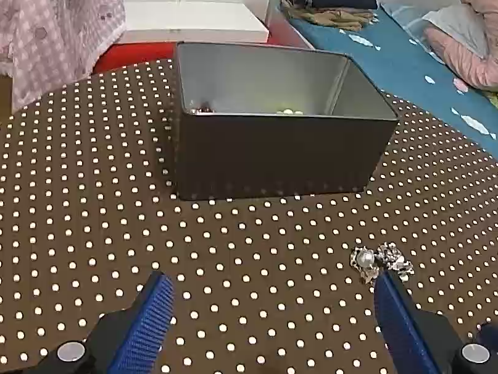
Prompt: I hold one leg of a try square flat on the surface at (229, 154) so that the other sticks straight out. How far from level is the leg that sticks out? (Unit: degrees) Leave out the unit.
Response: 2

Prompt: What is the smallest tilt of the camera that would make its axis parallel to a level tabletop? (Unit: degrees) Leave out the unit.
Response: 44

